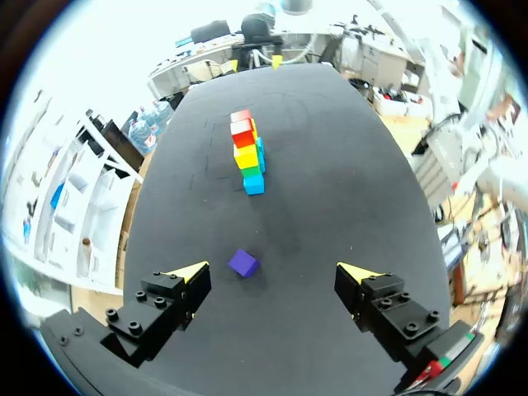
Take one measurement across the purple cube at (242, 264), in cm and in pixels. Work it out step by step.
True size: about 3.4 cm
Endpoints: (236, 273), (251, 254)
Size in pixels = sqrt((251 - 236)^2 + (273 - 254)^2) = 24 px
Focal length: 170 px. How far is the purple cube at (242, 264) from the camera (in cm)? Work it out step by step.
Distance = focal length * true size / size in pixels = 170 * 3.4 / 24 = 24.1 cm
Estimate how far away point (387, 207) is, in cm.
26.8
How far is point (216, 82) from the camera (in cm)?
63.0
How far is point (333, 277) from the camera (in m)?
0.23
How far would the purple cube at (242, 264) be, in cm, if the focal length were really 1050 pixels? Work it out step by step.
Distance = focal length * true size / size in pixels = 1050 * 3.4 / 24 = 148.8 cm
